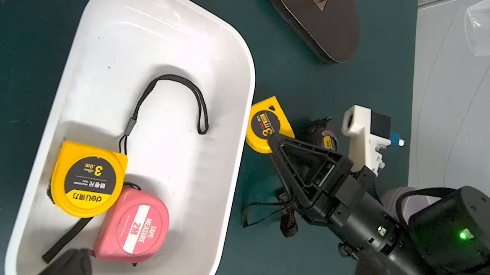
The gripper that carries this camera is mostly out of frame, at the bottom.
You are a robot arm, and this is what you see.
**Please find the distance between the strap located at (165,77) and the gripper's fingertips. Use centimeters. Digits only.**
22.0

